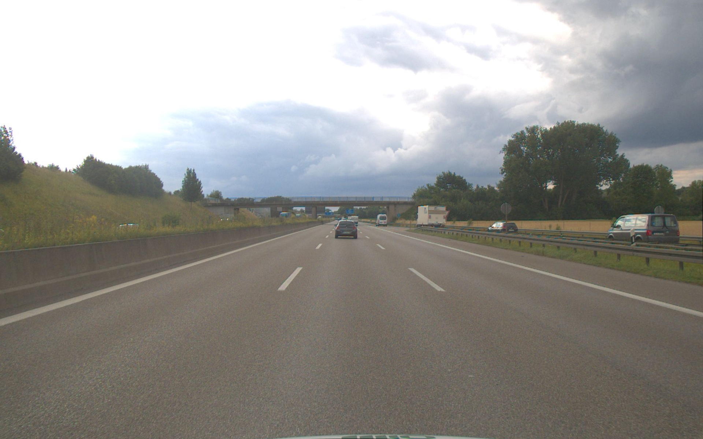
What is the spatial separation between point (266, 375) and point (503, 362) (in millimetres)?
2558

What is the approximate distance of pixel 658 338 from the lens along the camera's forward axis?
26.1 ft

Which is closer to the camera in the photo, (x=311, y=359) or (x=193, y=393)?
(x=193, y=393)

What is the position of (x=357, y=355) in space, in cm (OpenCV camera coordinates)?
(0, 151, 671)

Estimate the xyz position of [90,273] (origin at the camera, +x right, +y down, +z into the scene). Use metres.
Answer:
(-5.93, 1.22, 13.16)

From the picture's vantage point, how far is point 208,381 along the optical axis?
5.67 metres

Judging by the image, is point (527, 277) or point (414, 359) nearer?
point (414, 359)

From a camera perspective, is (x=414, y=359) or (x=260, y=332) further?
(x=260, y=332)

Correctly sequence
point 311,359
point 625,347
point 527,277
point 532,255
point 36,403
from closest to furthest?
1. point 36,403
2. point 311,359
3. point 625,347
4. point 527,277
5. point 532,255

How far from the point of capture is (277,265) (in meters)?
19.9

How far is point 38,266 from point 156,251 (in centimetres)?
700

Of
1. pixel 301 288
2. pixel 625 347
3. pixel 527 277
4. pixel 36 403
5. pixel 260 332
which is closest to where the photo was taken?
pixel 36 403

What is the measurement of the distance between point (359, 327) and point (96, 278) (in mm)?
7663

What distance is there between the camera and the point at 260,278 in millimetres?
15387

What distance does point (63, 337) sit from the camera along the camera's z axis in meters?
7.65

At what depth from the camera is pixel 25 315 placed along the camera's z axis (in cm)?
946

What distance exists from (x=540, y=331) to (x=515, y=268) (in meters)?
11.6

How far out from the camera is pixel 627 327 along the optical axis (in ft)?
28.5

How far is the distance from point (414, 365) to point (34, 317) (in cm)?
640

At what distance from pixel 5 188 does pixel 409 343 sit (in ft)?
246

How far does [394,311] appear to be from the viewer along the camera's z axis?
9928 mm

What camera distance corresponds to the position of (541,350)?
7065mm

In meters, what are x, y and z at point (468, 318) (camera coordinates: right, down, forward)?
(1.77, 1.55, 9.41)
